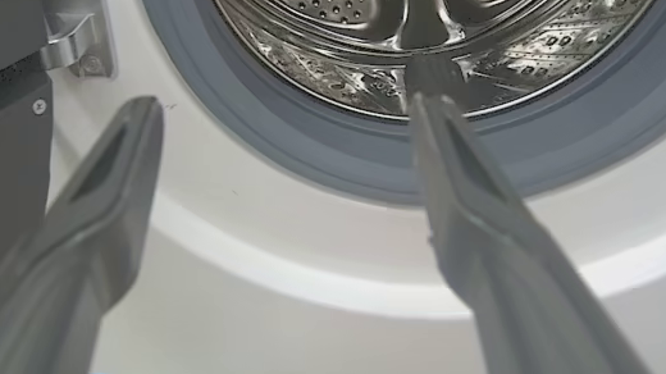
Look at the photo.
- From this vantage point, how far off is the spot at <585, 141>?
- 386 mm
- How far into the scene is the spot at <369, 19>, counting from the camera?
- 751 mm
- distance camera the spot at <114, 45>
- 354 mm
